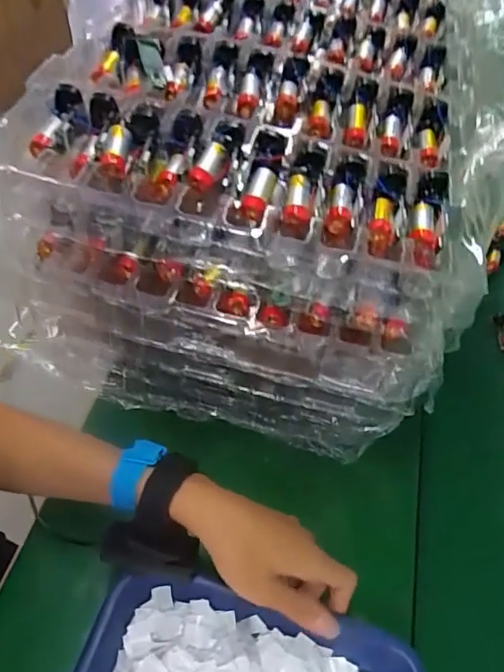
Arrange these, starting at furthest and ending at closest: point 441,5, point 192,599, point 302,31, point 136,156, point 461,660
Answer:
1. point 461,660
2. point 441,5
3. point 302,31
4. point 192,599
5. point 136,156

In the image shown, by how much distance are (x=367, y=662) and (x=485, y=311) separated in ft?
1.762

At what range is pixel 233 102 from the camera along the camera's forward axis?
0.395 meters

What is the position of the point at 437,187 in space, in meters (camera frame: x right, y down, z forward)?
(0.122, -0.093, 0.352)

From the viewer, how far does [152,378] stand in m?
0.477

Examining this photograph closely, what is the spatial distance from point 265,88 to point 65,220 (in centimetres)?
18.4

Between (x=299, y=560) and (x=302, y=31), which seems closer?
(x=299, y=560)

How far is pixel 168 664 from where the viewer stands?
343 millimetres

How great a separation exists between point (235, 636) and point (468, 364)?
502mm

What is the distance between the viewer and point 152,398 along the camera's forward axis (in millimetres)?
509

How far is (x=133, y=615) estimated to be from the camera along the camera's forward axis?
36.5 cm

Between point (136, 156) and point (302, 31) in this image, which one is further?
point (302, 31)

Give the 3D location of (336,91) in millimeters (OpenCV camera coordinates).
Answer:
(64, -179, 416)

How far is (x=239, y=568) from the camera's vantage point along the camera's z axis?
1.080 ft

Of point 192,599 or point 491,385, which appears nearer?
point 192,599

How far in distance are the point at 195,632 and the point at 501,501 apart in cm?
50.9

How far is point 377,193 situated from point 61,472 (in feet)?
0.972

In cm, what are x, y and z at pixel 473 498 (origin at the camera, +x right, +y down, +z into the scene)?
(31.5, 23.7, 69.4)

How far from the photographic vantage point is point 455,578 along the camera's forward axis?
2.202 feet

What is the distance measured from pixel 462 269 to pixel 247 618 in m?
0.300

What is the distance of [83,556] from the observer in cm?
48.4

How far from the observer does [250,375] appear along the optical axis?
38.9cm

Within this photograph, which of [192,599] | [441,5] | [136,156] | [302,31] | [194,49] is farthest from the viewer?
[441,5]
